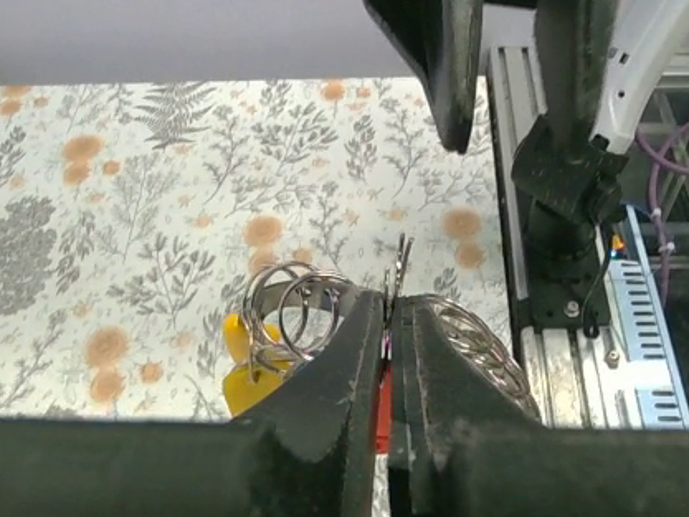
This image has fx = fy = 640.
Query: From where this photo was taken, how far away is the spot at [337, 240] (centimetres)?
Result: Roughly 65.2 centimetres.
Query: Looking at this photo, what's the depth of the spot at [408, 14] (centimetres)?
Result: Roughly 15.9 centimetres.
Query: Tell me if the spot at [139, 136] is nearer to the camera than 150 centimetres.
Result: Yes.
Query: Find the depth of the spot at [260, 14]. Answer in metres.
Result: Roughly 0.796 metres.
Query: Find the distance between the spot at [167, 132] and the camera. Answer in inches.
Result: Roughly 30.4 inches.
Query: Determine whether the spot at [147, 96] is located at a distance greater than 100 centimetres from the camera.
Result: No.
